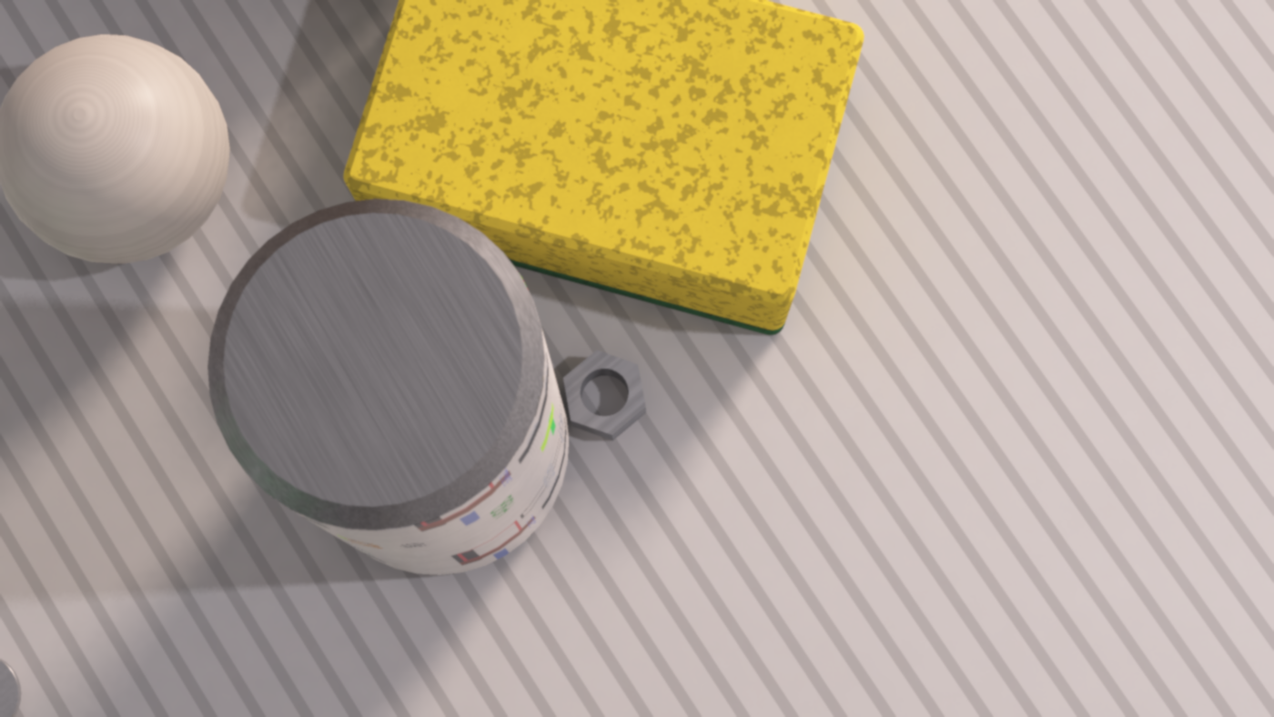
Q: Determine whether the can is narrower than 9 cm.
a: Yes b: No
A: a: Yes
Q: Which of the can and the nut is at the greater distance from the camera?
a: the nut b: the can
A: a: the nut
